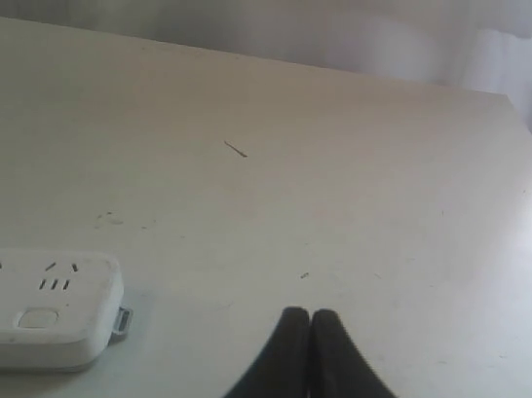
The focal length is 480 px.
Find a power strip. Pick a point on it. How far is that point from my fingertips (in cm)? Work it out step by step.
Where the fingertips would meet: at (308, 340), depth: about 12.0 cm
Power strip: at (55, 307), depth: about 25.2 cm
Ahead = object depth - fingertip depth = 25.2 - 12.0 = 13.2 cm
Right of the fingertips: about -13.2 cm
Down from the fingertips: about 1.8 cm
Straight-line distance = sqrt(ahead^2 + right^2 + down^2) = sqrt(13.2^2 + (-13.2)^2 + 1.8^2) = 18.8 cm
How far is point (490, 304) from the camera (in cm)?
33.1
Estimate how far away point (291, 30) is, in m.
0.644
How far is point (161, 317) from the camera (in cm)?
29.2
